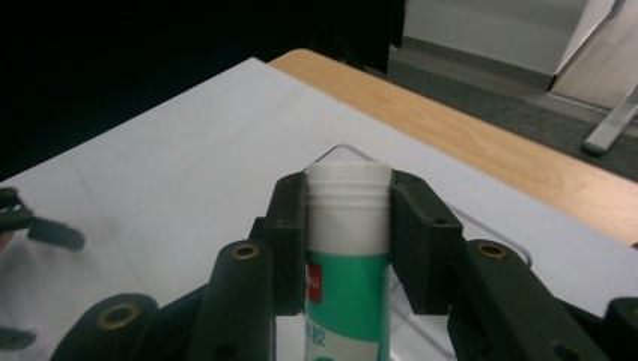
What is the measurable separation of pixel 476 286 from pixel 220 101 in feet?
1.451

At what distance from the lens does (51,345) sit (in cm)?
25.0

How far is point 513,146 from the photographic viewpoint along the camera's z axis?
0.367 metres

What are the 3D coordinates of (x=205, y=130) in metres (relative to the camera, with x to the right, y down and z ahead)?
(-0.142, -0.063, 0.411)

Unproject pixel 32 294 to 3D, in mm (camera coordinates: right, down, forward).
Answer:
(-246, 98, 280)

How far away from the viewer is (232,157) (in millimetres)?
372

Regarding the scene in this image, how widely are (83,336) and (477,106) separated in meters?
1.579

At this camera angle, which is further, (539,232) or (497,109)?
(497,109)

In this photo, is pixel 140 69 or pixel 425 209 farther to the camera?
pixel 140 69

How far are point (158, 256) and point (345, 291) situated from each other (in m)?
0.258

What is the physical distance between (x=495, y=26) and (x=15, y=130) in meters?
1.654

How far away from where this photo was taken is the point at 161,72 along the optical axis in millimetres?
790

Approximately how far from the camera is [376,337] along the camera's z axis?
0.089m

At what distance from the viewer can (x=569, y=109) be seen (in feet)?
4.384

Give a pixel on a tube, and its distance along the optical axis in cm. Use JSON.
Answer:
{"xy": [346, 254], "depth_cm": 8.8}

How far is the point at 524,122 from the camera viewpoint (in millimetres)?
1313

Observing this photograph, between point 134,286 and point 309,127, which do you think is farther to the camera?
point 309,127

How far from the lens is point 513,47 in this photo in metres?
1.403
